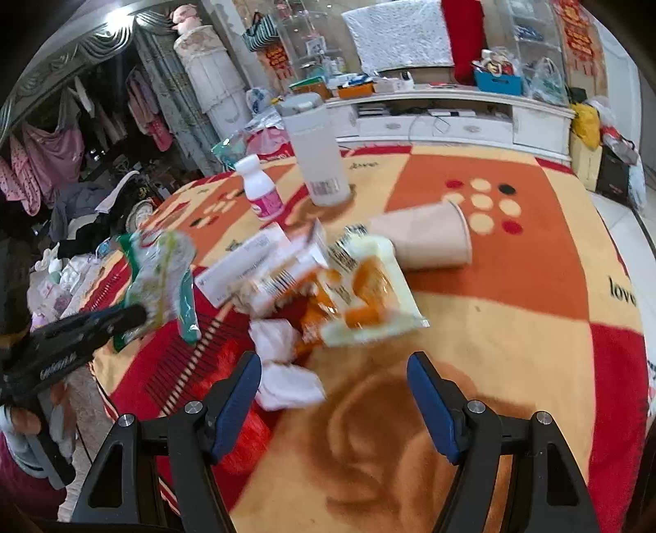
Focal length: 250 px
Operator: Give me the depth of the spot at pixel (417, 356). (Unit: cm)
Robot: 10.7 centimetres.
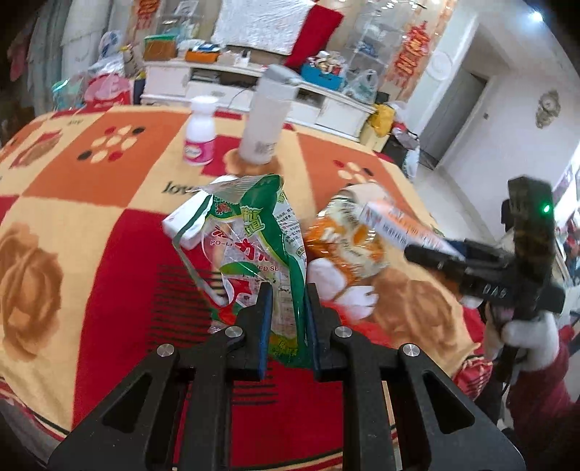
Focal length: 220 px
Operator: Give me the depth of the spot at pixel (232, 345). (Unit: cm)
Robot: 7.0 centimetres.
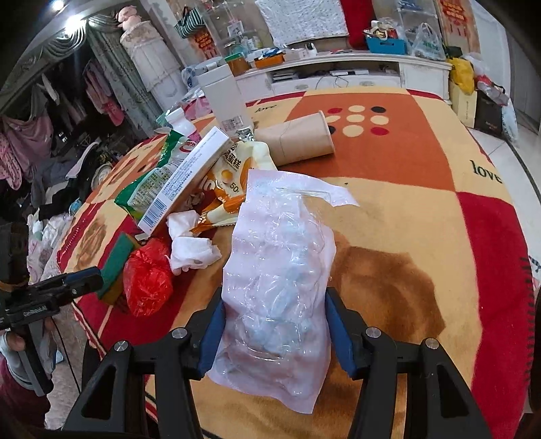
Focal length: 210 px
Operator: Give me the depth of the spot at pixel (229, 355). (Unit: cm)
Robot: 8.9 centimetres.
